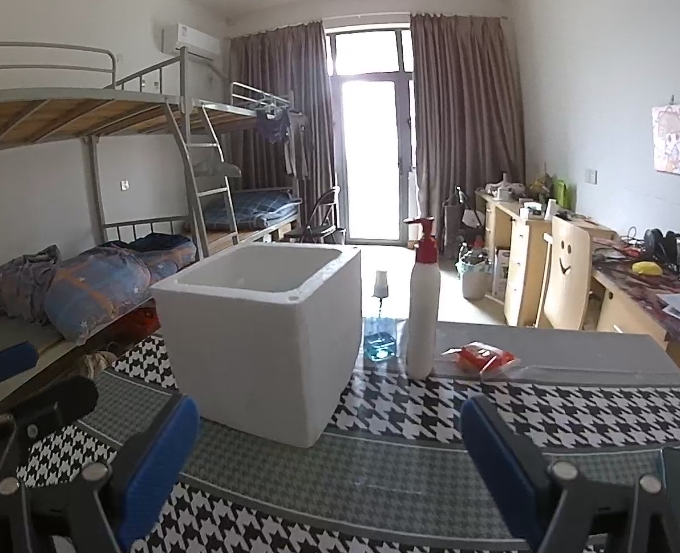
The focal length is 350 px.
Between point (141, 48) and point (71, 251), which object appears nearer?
point (71, 251)

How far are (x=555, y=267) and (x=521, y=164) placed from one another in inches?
102.44

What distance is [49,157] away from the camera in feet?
5.392

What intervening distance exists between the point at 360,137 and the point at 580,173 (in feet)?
8.002

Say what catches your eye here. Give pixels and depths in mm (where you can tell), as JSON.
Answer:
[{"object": "white pump bottle", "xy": [423, 307], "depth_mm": 388}, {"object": "small red soft pack", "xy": [485, 355], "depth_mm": 412}, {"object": "little glass bottle", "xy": [380, 338]}]

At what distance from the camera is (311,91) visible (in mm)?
3469

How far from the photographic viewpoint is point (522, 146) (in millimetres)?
3143

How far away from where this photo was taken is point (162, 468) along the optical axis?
74mm

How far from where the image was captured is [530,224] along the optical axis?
1.568 meters

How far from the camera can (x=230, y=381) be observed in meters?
0.306

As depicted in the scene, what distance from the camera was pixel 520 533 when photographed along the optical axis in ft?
0.193

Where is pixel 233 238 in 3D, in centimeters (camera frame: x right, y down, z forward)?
(-67.3, -24.8, 213.6)

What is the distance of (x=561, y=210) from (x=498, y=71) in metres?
2.085

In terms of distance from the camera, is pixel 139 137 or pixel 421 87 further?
pixel 421 87

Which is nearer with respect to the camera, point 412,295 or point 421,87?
point 412,295

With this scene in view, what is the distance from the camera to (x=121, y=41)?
2.031m

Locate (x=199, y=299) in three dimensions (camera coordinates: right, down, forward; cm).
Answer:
(-12.0, 1.9, 28.4)

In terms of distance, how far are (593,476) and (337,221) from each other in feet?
12.213
